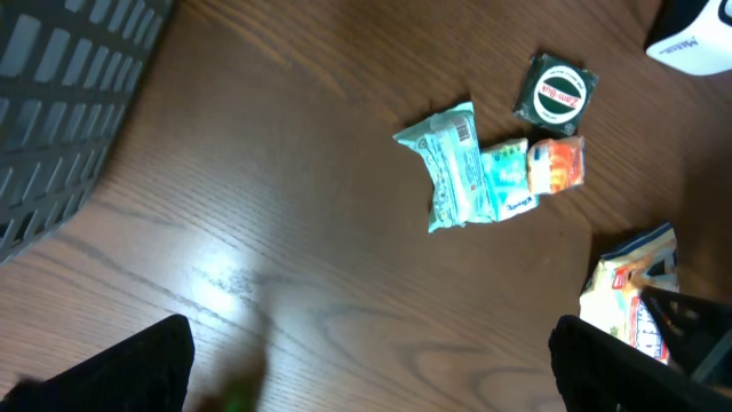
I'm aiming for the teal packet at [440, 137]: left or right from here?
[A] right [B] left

A

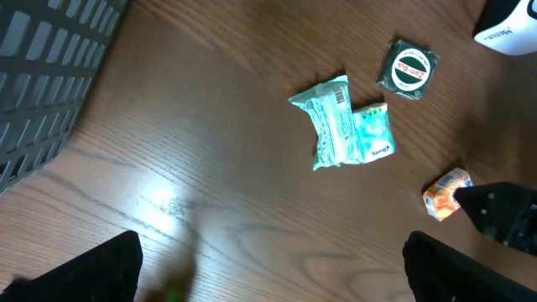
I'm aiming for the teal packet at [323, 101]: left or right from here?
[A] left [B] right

B

